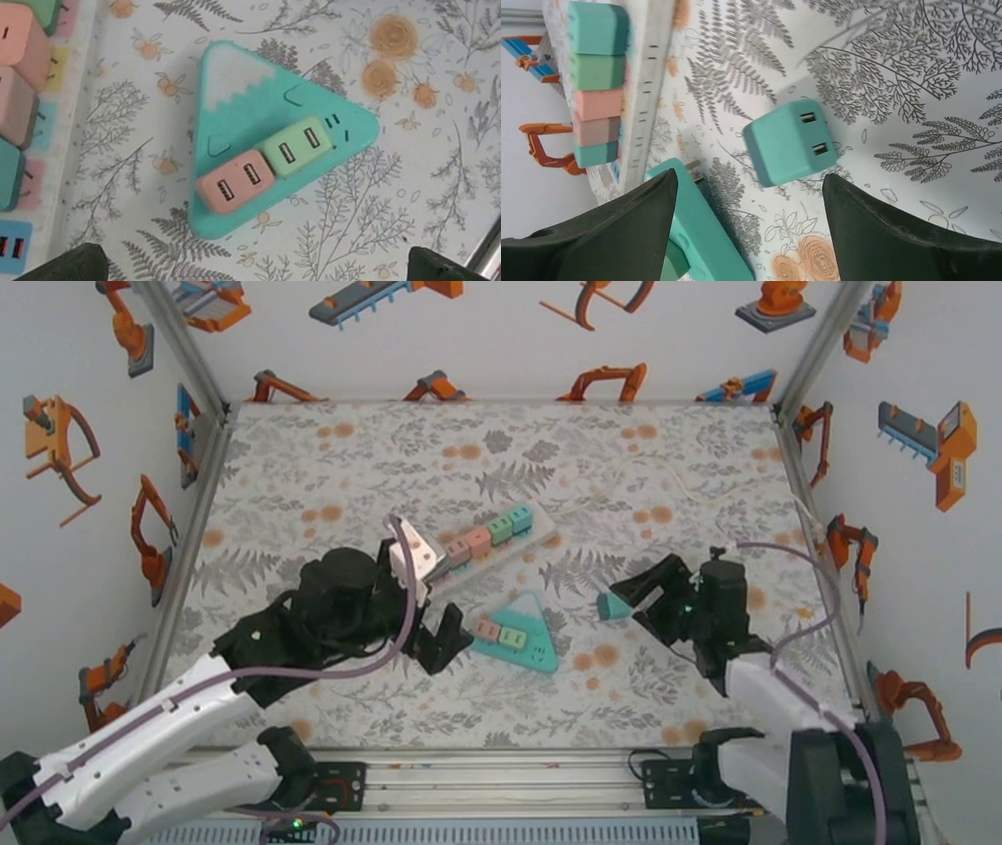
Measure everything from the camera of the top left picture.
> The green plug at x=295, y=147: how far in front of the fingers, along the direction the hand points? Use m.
0.125
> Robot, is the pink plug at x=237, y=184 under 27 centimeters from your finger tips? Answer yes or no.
yes
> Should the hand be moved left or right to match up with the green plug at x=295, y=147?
right
